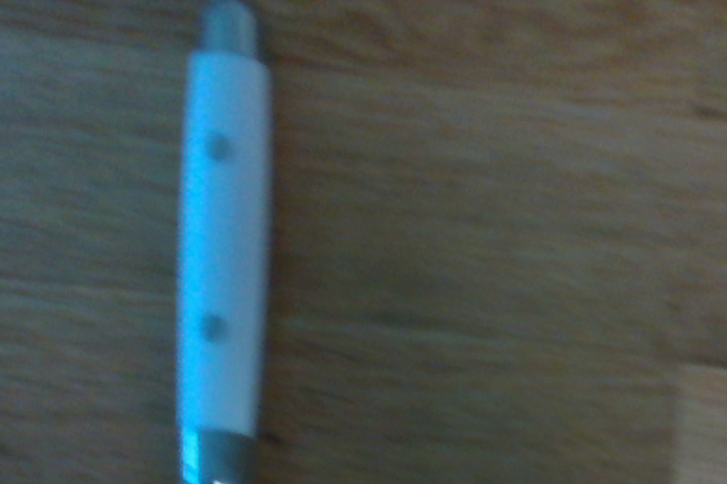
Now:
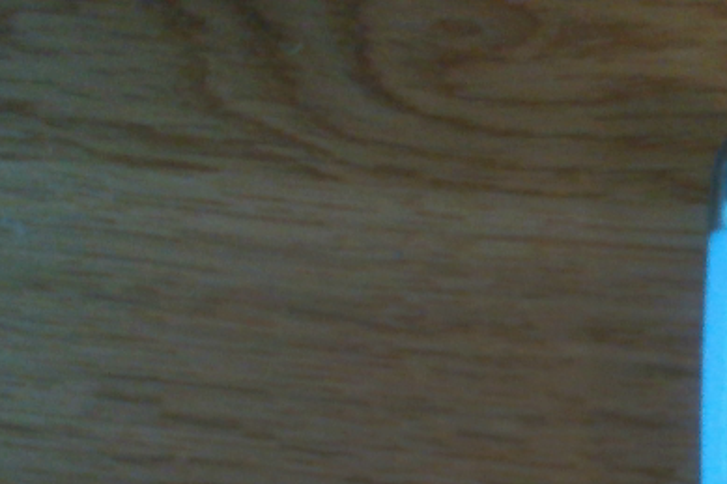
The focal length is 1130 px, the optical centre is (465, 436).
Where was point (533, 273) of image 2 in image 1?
[106, 92]
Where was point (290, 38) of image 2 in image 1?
out of view
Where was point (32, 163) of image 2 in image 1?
out of view
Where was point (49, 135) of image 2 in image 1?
out of view
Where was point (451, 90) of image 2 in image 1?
out of view
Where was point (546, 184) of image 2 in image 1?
[118, 35]
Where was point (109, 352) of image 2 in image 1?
out of view
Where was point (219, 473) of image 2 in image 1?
out of view
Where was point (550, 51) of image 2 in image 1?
out of view
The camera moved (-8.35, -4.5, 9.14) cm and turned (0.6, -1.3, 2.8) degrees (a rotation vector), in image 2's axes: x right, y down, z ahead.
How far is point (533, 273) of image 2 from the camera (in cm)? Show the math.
In image 1: (106, 92)
Lens distortion: small
Corrected for the turn = (106, 92) rotated by (-0.6, 1.3, -2.8) degrees = (119, 124)
Disparity in x = 119 - 533 = -414 px
Pixels from centre = 119 - 465 = -346 px
Depth = (focal length · move right - pixels from centre · move ahead) / disparity = (1130 · (-8.35) - (-346) · 9.14) / (-414) = (-9435.5 - (-3162.44)) / (-414) = -6273.06 / (-414) = 15.2 cm
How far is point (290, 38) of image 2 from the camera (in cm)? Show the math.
In image 1: out of view, so can't triangulate
Estimated depth ≈ 15.7 cm
